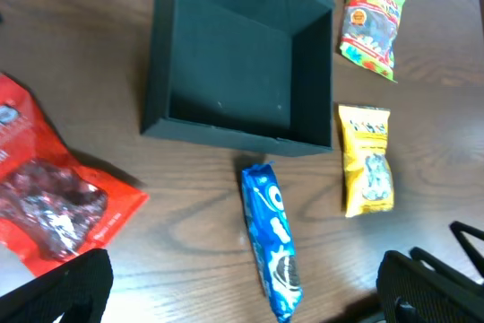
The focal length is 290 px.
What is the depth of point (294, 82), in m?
0.395
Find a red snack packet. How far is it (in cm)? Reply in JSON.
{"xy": [30, 194], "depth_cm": 22.0}
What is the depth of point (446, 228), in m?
0.604
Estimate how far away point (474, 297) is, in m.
0.063
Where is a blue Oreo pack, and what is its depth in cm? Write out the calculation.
Position in the image: (272, 238)
Endpoints: (253, 248), (291, 238)
Apparent size = √((291 - 253)² + (248 - 238)²) = 39 px
Physical size ≈ 4.8 cm
Distance from the camera = focal length · physical size / apparent size = 290 · 4.8 / 39 = 35.7 cm
